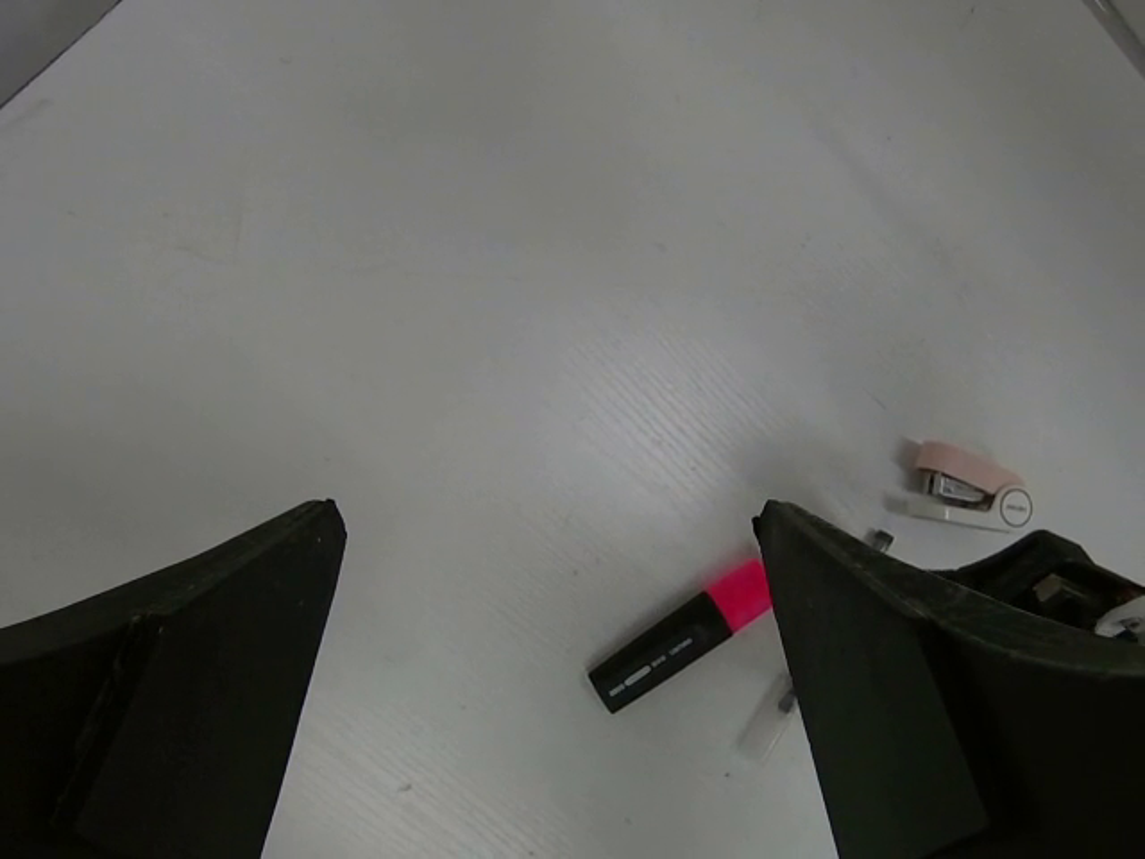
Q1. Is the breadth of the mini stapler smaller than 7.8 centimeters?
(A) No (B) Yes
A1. (B)

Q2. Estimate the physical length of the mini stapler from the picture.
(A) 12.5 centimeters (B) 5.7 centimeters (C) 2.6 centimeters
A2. (B)

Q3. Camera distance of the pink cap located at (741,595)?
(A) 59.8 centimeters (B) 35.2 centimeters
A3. (B)

